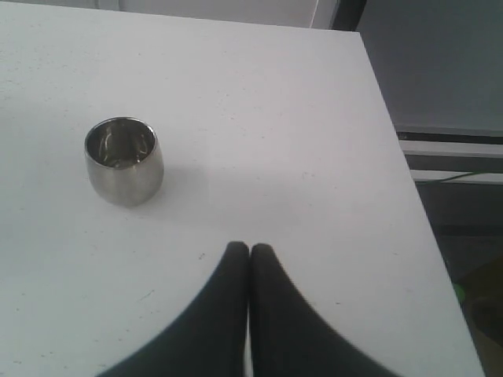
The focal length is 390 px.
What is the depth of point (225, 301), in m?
0.09
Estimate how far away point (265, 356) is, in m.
0.07
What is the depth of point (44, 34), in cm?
58.5
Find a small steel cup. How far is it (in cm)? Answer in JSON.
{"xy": [122, 149], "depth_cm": 41.8}
